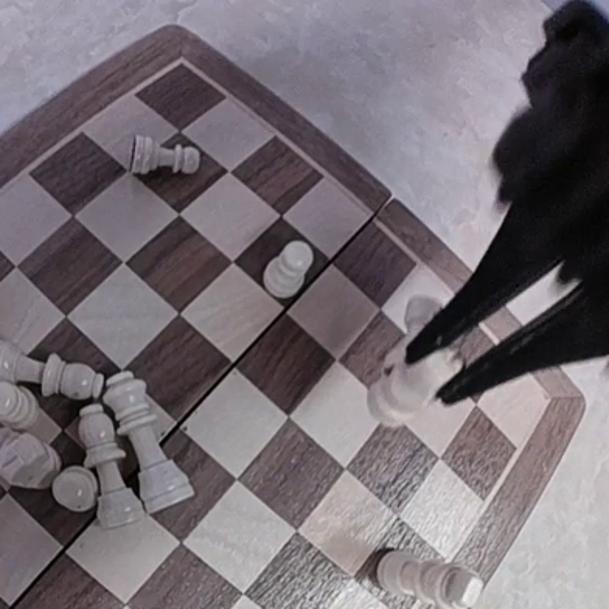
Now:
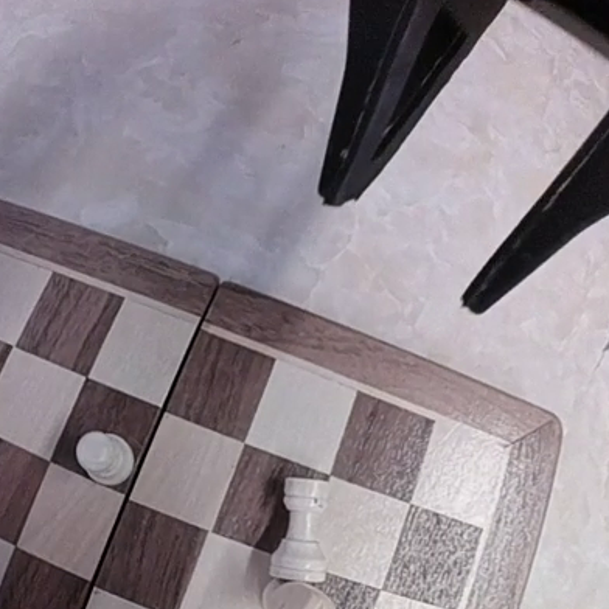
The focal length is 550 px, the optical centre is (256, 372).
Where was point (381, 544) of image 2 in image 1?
[448, 424]
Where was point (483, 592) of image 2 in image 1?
[505, 496]
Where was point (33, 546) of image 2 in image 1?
[194, 318]
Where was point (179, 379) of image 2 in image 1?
[348, 246]
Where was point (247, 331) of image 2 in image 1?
[403, 237]
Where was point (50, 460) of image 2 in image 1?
[233, 261]
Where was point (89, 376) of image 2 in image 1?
[283, 216]
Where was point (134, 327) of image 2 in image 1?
[325, 198]
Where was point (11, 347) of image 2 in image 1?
[227, 171]
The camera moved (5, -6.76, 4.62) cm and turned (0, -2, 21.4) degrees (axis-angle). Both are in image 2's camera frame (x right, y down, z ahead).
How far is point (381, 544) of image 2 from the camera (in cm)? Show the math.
In image 1: (448, 424)
Lens distortion: too large to triangulate
Depth ~ 17.3 cm
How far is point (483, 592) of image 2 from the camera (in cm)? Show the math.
In image 1: (505, 496)
Lens distortion: too large to triangulate
Depth ~ 17.2 cm
